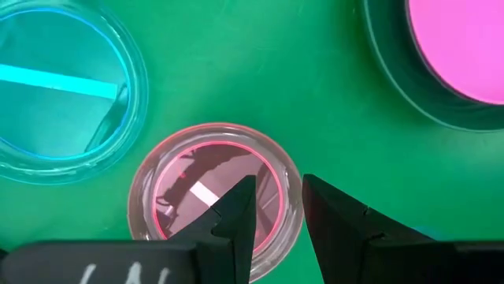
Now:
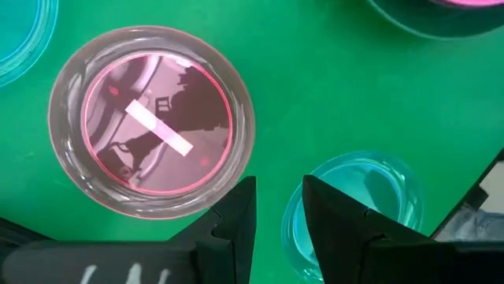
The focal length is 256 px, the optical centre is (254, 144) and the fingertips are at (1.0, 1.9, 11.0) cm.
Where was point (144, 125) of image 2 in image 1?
[204, 201]
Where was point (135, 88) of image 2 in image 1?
[200, 172]
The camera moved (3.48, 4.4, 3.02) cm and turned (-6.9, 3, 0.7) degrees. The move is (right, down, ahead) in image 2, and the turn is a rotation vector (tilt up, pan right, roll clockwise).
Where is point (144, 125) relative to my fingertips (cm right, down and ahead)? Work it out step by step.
Match in image 1: (204, 201)
Lens distortion: small
Corrected for the turn = (204, 201) rotated by (6.9, -3, -0.7) degrees = (192, 170)
Disparity in x = 192 − 144 = 48 px
Pixels from centre = 192 − 254 = -62 px
Depth = (focal length × move right − pixels from centre × move ahead) ÷ disparity = (256 × 3.48 − (-62) × 3.02) ÷ 48 = (890.88 − (-187.24)) ÷ 48 = 1078.12 ÷ 48 = 22.5 cm
Right of the camera = (x − centre x) × depth ÷ focal length = (144 − 254) × 22.5 ÷ 256 = -9.7 cm
Down from the camera = (y − centre y) × depth ÷ focal length = (125 − 144) × 22.5 ÷ 256 = -1.7 cm
From the fingertips = (right, down, depth) − fingertips = (-9.7, -1.7, 22.5) − (1.0, 1.9, 11.0) = (-10.7, -3.6, 11.5) cm
Between the fingers? no
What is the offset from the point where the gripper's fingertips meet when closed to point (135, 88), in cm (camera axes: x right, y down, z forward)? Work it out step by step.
Match in image 1: (200, 172)
Lens distortion: small
Corrected for the turn = (200, 172) rotated by (6.9, -3, -0.7) degrees = (186, 142)
Disparity in y = 142 − 88 = 54 px
Pixels from centre = 142 − 144 = -2 px
Depth = (focal length × move down − pixels from centre × move ahead) ÷ disparity = (256 × 4.4 − (-2) × 3.02) ÷ 54 = (1126.4 − (-6.04)) ÷ 54 = 1132.44 ÷ 54 = 21.0 cm
Right of the camera = (x − centre x) × depth ÷ focal length = (135 − 254) × 21.0 ÷ 256 = -9.8 cm
Down from the camera = (y − centre y) × depth ÷ focal length = (88 − 144) × 21.0 ÷ 256 = -4.6 cm
From the fingertips = (right, down, depth) − fingertips = (-9.8, -4.6, 21.0) − (1.0, 1.9, 11.0) = (-10.8, -6.5, 10.0) cm
Between the fingers? no
